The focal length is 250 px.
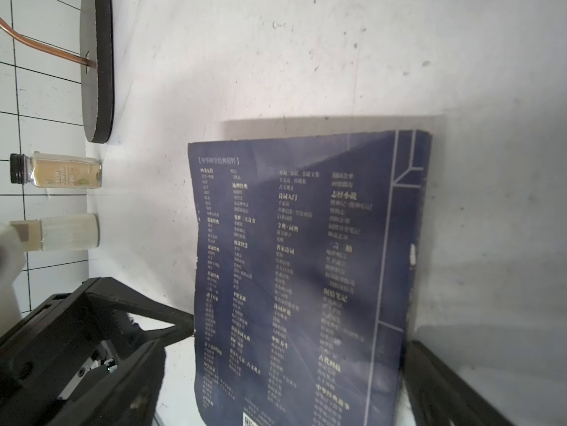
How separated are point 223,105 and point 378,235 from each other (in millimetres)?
130

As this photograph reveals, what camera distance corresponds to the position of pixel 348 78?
0.104 meters

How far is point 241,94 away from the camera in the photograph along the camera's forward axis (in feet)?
0.499

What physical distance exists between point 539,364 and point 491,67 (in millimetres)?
82

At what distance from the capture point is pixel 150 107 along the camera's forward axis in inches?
10.12

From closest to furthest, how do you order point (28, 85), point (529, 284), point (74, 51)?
1. point (529, 284)
2. point (28, 85)
3. point (74, 51)

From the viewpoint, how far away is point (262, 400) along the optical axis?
0.127 metres

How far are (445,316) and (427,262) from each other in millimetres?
18

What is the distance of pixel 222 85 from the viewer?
16.5 centimetres

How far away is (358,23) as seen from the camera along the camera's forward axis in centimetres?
10.0

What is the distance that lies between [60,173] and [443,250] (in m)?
0.508

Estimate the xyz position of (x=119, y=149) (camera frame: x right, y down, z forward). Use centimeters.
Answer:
(-22.7, -8.2, 34.5)

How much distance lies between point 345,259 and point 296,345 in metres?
0.045

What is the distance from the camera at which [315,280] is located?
0.103 meters

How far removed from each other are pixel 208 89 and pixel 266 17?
2.53 inches

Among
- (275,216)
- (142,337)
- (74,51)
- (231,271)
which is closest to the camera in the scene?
(275,216)

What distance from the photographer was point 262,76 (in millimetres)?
139

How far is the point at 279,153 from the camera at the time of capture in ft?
0.358

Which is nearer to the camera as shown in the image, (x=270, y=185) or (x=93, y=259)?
(x=270, y=185)

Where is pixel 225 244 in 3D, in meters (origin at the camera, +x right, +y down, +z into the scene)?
(-0.032, 0.016, 0.136)

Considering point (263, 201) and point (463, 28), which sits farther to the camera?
point (263, 201)

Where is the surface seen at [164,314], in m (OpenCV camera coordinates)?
(-0.084, 0.067, 0.176)

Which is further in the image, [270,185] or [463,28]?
[270,185]
